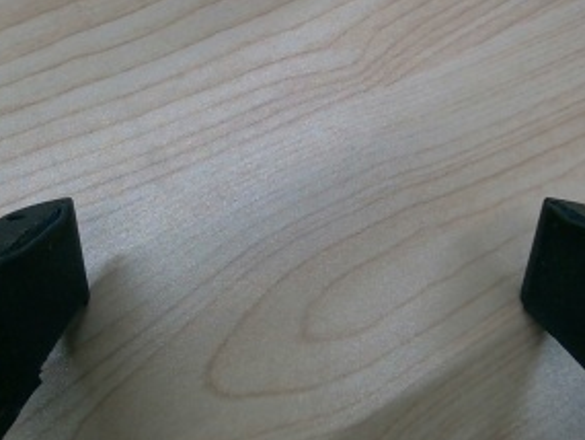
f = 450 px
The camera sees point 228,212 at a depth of 10.4 cm.
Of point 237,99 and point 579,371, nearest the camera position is point 579,371.
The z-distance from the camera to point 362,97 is 11.9 cm.
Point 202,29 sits 12.5 cm from the camera.
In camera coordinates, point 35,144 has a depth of 10.8 cm.
